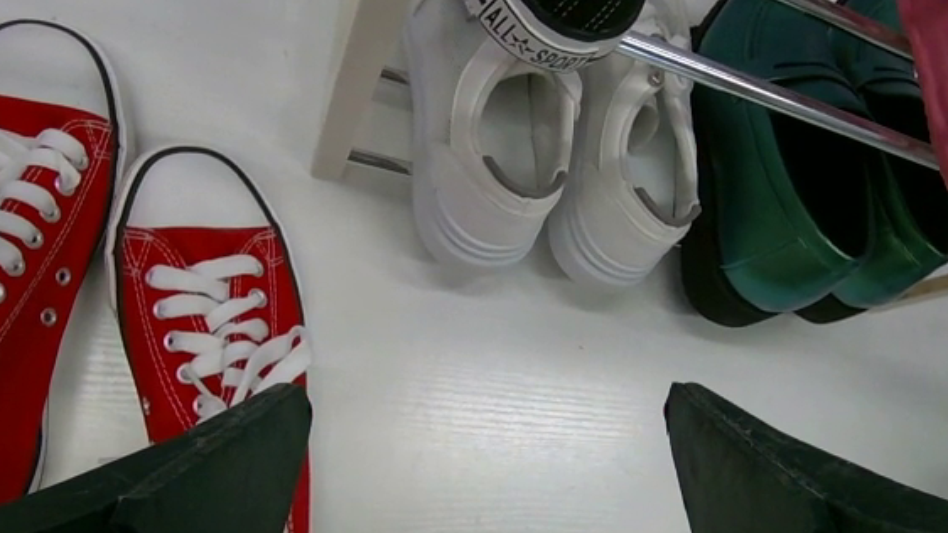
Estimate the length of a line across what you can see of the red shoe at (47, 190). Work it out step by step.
Real size ≈ 19.9 cm
Edges: (47, 22), (47, 442)
Size in pixels = 442 − 22 = 420 px
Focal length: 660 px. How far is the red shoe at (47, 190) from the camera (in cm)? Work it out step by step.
Distance from the camera = focal length × real size ÷ size in pixels = 660 × 19.9 ÷ 420 = 31.3 cm
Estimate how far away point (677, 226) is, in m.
0.346
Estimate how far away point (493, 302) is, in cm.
42.0
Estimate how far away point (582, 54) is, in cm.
21.6
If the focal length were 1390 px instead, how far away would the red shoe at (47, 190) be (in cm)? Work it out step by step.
Distance from the camera = focal length × real size ÷ size in pixels = 1390 × 19.9 ÷ 420 = 65.9 cm
